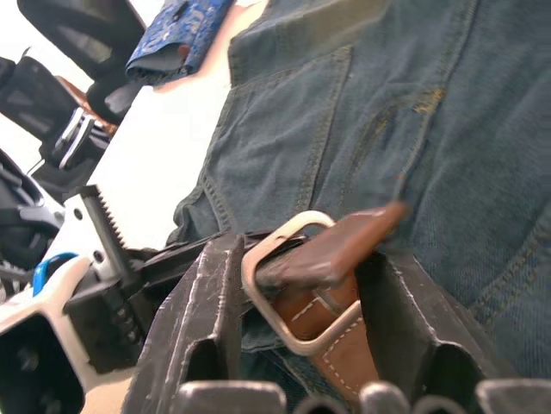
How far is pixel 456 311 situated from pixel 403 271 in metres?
0.01

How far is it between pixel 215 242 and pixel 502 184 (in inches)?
5.40

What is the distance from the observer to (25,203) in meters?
1.01

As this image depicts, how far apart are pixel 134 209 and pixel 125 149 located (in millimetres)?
178

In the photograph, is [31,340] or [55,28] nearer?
[31,340]

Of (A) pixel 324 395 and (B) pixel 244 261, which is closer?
(B) pixel 244 261

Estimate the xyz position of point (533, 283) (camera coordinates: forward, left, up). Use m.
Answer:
(0.131, -0.100, -0.030)

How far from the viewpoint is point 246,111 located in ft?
1.09

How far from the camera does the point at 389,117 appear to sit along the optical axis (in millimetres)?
207

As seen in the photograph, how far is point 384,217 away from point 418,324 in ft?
0.09

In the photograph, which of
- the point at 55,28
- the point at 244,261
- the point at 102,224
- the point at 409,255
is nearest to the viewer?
the point at 409,255

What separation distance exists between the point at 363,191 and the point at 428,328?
14.2cm

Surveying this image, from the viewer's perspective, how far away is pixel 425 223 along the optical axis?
16.6 centimetres

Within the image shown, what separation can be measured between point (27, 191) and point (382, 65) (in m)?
1.17

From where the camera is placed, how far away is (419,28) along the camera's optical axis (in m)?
0.22

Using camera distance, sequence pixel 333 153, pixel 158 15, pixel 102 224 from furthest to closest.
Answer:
pixel 158 15 > pixel 333 153 > pixel 102 224

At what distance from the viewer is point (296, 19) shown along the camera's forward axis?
318mm

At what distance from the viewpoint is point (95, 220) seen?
0.14 m

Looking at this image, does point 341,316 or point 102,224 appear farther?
point 102,224

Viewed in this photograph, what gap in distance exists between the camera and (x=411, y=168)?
0.597 ft

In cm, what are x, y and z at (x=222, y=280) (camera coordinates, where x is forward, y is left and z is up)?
(7.0, 1.1, -1.5)

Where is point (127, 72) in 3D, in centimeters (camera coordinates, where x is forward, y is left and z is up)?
(57.4, 25.4, 22.9)

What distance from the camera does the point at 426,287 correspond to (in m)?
0.07
